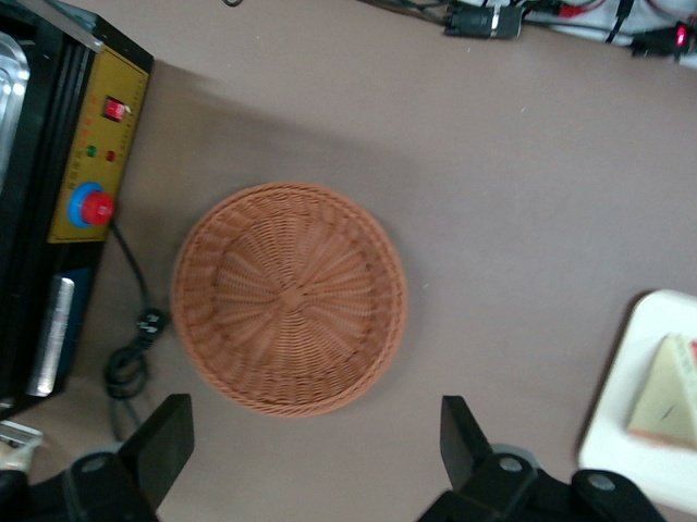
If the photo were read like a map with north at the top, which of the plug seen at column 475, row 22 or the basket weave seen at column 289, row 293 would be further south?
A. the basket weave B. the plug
A. the basket weave
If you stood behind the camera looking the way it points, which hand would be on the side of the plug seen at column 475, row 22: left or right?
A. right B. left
A. right
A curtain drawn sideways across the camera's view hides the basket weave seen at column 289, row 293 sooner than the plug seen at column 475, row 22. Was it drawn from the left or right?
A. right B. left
B. left
